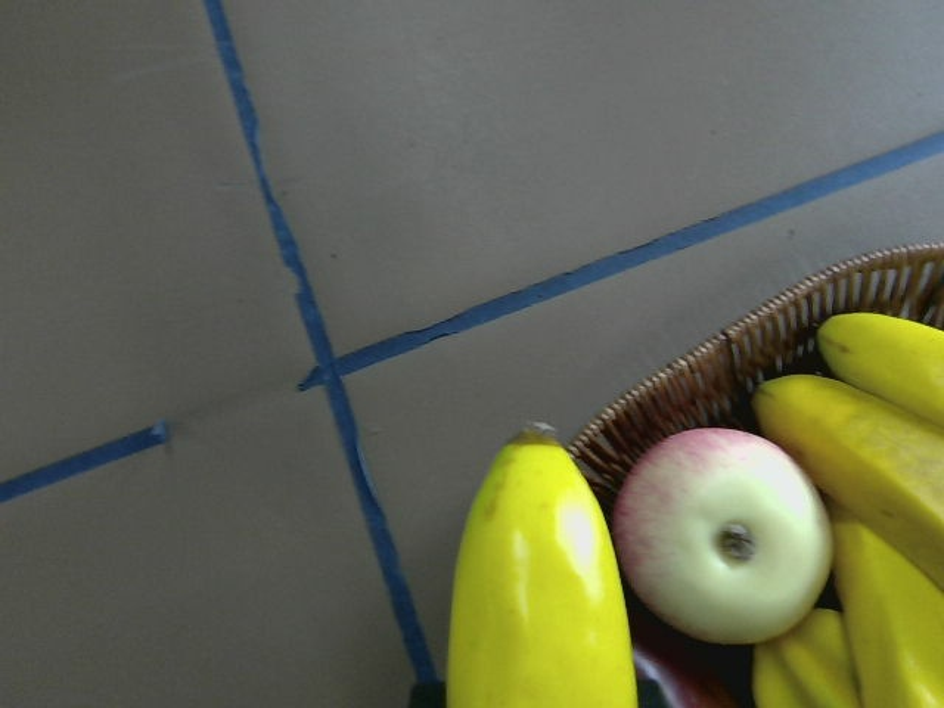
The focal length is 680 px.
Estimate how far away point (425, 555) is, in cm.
32.8
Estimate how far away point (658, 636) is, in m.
0.263
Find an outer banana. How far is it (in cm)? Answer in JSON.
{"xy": [539, 630], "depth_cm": 13.4}
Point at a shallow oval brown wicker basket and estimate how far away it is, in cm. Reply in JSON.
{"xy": [702, 390], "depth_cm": 30.2}
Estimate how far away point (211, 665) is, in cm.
32.7
